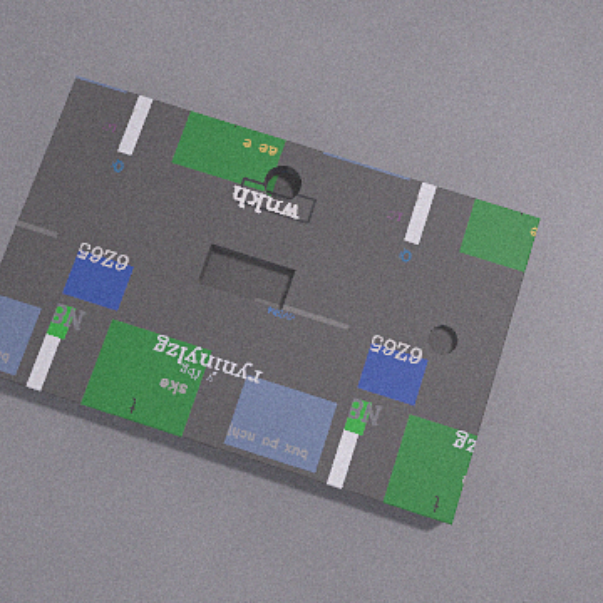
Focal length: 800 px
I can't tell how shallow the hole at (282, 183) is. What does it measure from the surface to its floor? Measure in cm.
1

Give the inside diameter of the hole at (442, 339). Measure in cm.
1

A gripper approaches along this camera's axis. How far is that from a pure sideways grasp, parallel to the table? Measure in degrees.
80

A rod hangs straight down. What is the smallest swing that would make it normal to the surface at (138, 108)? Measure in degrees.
0

